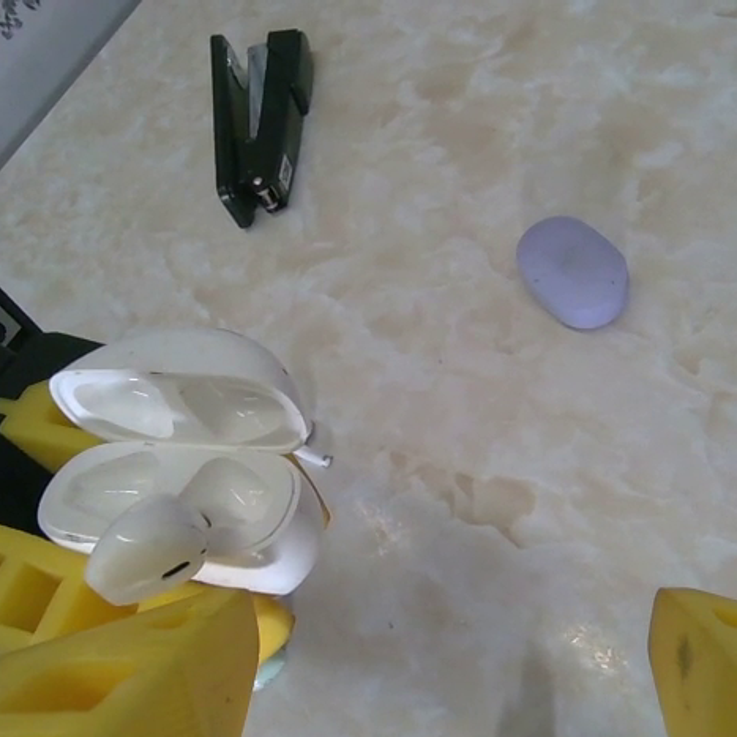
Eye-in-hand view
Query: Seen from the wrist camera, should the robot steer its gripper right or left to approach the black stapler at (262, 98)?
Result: left
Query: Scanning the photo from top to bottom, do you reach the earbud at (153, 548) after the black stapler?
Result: yes
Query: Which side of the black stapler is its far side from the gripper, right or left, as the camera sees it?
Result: left
